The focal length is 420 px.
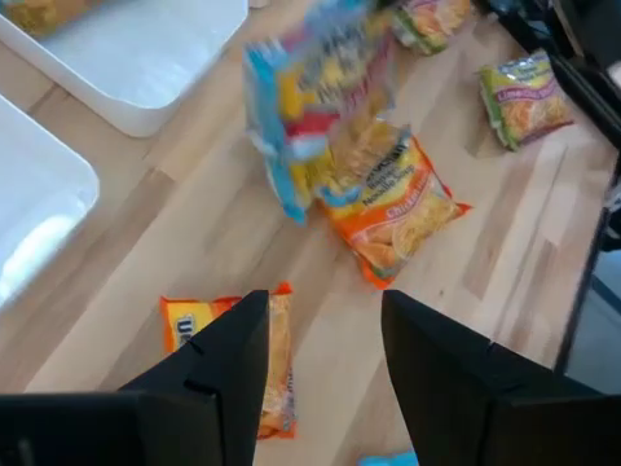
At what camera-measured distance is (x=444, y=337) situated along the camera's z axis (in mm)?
79

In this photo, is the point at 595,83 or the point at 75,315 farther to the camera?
the point at 595,83

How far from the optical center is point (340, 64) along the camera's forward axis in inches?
9.11

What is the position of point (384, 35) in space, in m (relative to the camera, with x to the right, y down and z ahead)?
(0.045, -0.122, 0.262)

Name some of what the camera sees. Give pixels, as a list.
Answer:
- orange packet (273, 356)

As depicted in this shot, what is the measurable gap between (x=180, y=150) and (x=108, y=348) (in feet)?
0.59

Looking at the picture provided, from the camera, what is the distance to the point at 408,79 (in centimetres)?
51.9

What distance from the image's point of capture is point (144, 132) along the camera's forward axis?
35.1cm

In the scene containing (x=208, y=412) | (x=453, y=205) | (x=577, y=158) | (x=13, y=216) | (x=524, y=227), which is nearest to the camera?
(x=208, y=412)

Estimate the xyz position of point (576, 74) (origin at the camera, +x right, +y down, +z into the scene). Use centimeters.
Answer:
(39.8, -23.8, 64.9)

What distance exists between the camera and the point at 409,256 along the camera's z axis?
43.7cm

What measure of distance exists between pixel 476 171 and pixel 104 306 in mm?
456

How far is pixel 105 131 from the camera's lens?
0.35 meters

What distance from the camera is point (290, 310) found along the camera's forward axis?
0.40 metres

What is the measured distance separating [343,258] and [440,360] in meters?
0.36

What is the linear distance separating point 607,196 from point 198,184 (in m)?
0.62

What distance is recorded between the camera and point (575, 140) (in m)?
0.65
